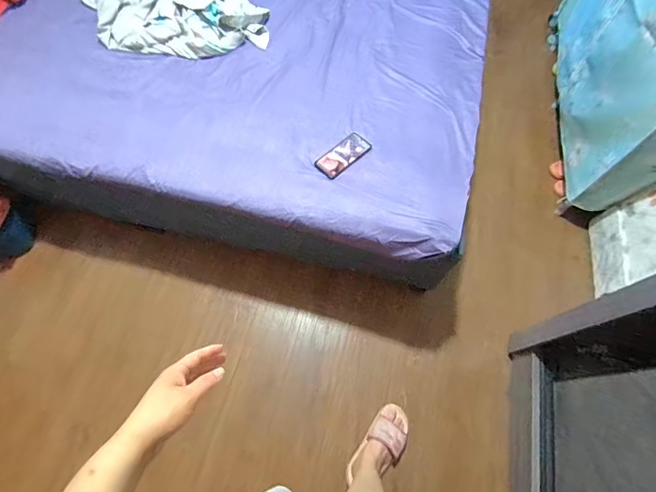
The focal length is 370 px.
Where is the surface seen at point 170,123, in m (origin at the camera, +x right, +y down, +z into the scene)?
(-0.497, -0.387, 1.122)

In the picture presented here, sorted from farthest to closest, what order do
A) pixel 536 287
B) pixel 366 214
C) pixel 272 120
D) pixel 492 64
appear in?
pixel 492 64, pixel 536 287, pixel 272 120, pixel 366 214

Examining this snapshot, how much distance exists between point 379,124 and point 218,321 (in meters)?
0.89

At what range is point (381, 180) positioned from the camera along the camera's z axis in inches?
41.29

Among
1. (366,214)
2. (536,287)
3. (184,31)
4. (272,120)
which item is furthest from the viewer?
(536,287)

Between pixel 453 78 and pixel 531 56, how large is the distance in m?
1.16

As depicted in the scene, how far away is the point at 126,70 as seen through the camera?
4.110ft

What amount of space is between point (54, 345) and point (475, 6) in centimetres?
198.4

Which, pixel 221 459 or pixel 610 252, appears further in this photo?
pixel 610 252

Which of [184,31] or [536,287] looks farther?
[536,287]

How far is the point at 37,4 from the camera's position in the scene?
4.577ft

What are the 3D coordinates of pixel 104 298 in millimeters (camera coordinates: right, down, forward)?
(-822, 192, 1337)

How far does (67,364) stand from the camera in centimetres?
128.1

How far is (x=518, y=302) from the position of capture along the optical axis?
1401 mm

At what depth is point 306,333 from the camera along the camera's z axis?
4.333 feet

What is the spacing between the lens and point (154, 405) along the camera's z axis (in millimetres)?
403

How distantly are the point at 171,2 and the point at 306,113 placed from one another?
68.8 centimetres

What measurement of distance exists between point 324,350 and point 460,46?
3.860ft

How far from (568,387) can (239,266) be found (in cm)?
111.0

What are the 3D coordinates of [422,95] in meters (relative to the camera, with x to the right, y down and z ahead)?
(0.308, -0.497, 1.202)

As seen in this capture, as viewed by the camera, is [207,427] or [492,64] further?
[492,64]

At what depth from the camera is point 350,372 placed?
1.29 m

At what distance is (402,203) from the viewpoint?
101.5cm
